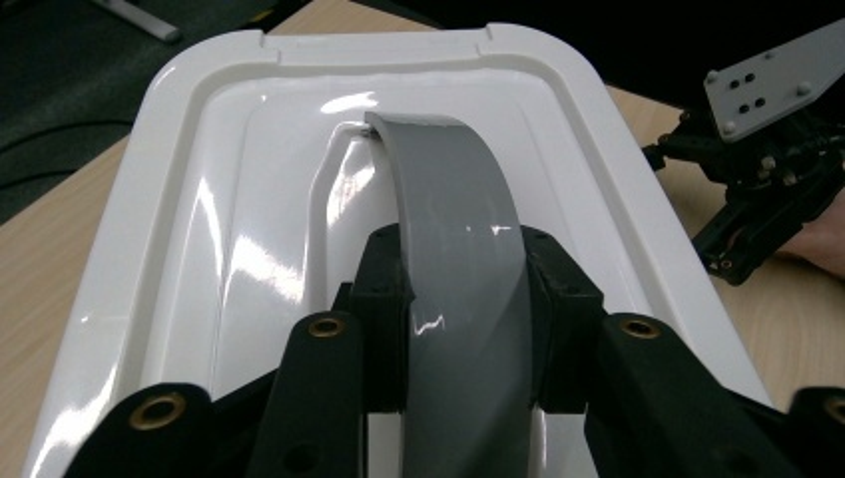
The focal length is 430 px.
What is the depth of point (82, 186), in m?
0.36
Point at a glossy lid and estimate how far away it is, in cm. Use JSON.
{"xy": [240, 230], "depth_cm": 19.5}
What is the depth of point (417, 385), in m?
0.08
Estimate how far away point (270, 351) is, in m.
0.17
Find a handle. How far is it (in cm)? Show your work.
Position in the image: (459, 230)
Opposite edges: (412, 298), (527, 286)
Size in pixels = √((527 - 412)² + (298 - 286)²) = 116 px
Physical size ≈ 2.4 cm
Depth = focal length × physical size / size in pixels = 430 × 2.4 / 116 = 8.9 cm
